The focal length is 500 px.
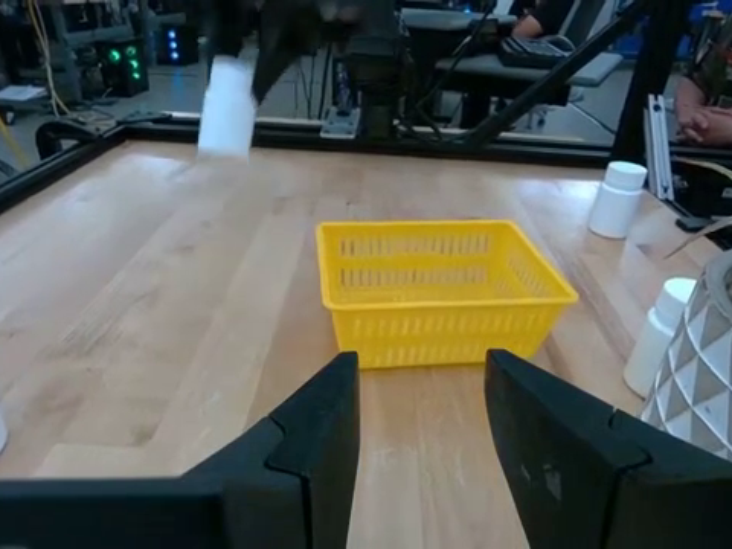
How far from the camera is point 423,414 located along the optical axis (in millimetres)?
289

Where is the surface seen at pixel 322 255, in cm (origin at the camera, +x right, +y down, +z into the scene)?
(-2.9, -1.3, 33.4)

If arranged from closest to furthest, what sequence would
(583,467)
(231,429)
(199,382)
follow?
(583,467)
(231,429)
(199,382)

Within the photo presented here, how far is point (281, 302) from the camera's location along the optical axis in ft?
1.253

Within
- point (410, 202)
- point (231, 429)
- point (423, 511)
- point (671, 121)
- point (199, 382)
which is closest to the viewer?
point (423, 511)

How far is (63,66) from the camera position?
360.5 centimetres

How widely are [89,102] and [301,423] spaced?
14.544 ft

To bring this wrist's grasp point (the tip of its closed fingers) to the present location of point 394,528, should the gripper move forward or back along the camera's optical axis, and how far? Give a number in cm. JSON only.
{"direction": "forward", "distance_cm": 11.8}

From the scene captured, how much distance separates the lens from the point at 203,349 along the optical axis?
32.9 centimetres

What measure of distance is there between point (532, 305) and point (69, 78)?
4.301 metres

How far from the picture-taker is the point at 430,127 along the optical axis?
2.426 ft

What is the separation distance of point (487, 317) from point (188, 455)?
184mm

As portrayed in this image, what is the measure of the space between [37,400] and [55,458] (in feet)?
0.163

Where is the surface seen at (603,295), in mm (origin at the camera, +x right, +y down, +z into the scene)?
(201, 18, 414)

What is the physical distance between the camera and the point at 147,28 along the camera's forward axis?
403.3 centimetres

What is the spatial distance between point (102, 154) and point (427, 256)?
0.506m

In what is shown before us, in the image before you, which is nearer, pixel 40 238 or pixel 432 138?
pixel 40 238

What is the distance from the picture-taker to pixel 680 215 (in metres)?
0.571

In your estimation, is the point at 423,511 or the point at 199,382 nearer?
the point at 423,511

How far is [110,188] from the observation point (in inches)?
21.92

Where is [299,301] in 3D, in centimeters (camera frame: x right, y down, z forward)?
(-5.1, 2.1, 38.3)

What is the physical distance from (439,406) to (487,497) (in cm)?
6.3

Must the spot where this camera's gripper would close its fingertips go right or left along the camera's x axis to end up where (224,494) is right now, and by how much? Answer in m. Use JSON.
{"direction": "left", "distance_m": 0.022}

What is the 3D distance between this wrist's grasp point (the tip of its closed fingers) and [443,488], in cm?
16.5

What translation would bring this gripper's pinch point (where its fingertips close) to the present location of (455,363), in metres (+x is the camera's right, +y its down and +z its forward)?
(0.048, 0.039, 0.219)

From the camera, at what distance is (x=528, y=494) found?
8.2 cm

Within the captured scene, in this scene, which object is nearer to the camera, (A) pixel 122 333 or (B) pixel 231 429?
(B) pixel 231 429
